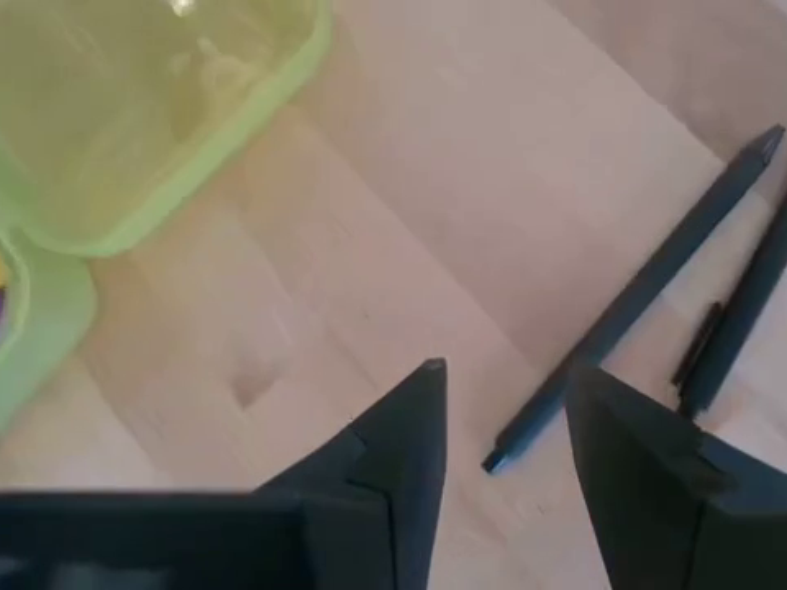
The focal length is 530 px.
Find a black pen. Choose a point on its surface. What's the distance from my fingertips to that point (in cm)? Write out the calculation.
Where the fingertips would meet: at (506, 384), depth ≈ 10.9 cm
Black pen: at (746, 166), depth ≈ 16.9 cm
Ahead = object depth - fingertip depth = 16.9 - 10.9 = 6.0 cm
Right of the fingertips ≈ 8.3 cm
Down from the fingertips ≈ -6.0 cm
Total distance = √(ahead² + right² + down²) = √(6.0² + 8.3² + (-6.0)²) = 11.9 cm
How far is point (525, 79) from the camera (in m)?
0.190
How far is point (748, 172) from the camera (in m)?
0.169
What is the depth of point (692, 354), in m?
0.171
